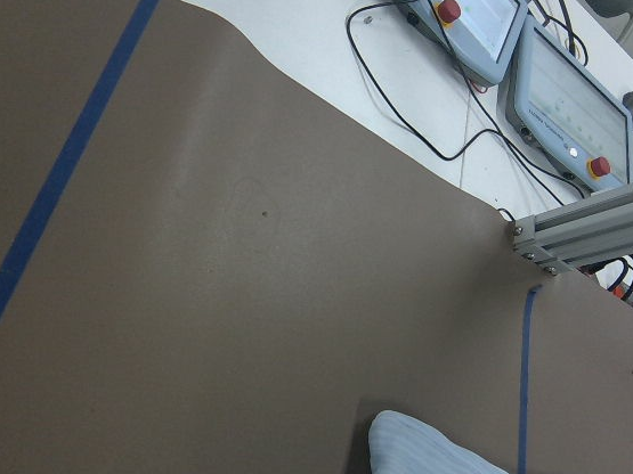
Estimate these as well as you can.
Query: the depth at the spot at 492,197?
Result: 69 centimetres
Query: Please compute the straight-line distance between the spot at 492,197 and the spot at 47,458.
Result: 59 centimetres
Query: I'd like the distance from the camera to the spot at 403,54.
Result: 67 centimetres
Query: Find the distance between the spot at 441,63 and the camera.
Result: 71 centimetres
Query: What's the distance from my viewpoint to the spot at 310,13?
Result: 59 centimetres
